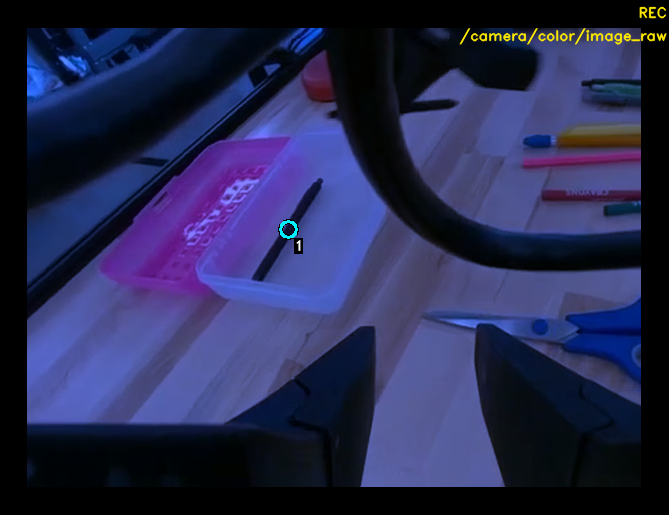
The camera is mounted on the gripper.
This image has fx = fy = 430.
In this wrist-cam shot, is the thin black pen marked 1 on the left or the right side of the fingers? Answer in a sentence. That's left.
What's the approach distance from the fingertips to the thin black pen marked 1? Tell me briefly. Approx. 11.7 inches.
